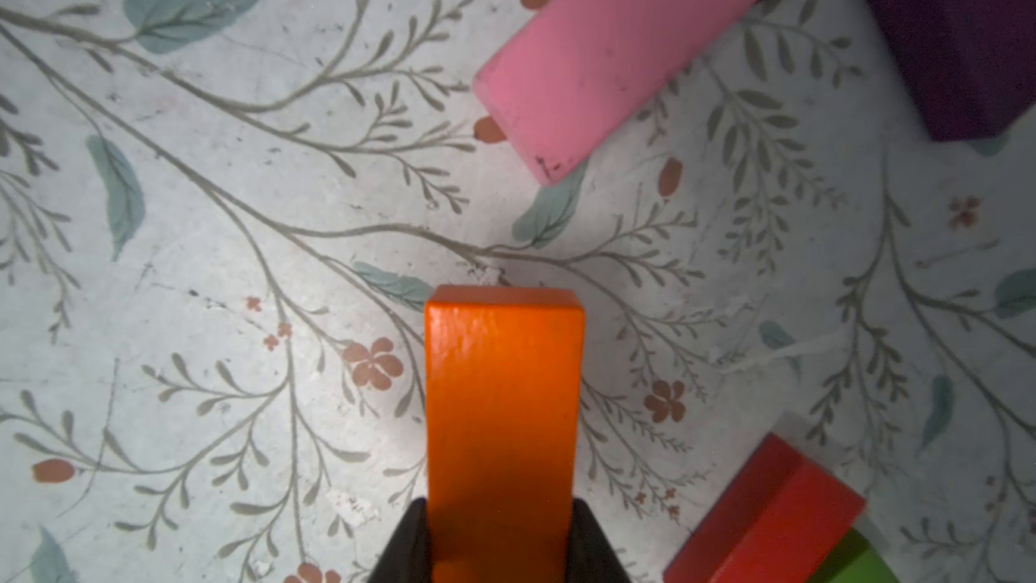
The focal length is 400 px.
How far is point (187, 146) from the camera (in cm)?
9.6
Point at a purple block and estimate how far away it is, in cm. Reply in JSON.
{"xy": [974, 6], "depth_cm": 9.2}
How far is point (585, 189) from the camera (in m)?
0.107
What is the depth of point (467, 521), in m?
0.083
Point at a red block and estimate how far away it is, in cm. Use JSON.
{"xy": [787, 511], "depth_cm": 12.0}
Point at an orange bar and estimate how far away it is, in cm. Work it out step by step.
Location: (505, 337)
Endpoints: (428, 472), (572, 472)
Size in the image = 572 - 428 = 144 px
True size ~ 2.9 cm
Distance = focal length * true size / size in the image = 400 * 2.9 / 144 = 8.1 cm
